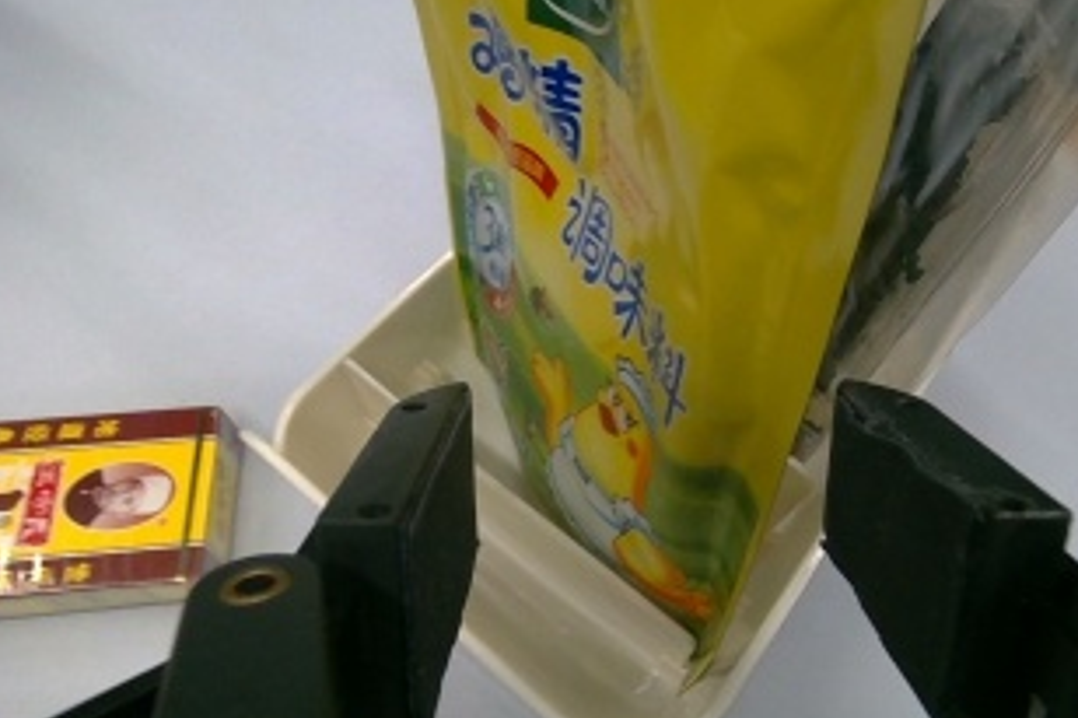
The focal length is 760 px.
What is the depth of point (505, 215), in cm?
19.7
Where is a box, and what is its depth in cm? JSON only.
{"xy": [43, 516], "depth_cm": 23.2}
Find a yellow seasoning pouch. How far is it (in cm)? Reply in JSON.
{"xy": [666, 96], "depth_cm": 10.2}
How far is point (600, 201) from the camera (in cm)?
15.3
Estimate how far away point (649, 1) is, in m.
0.097
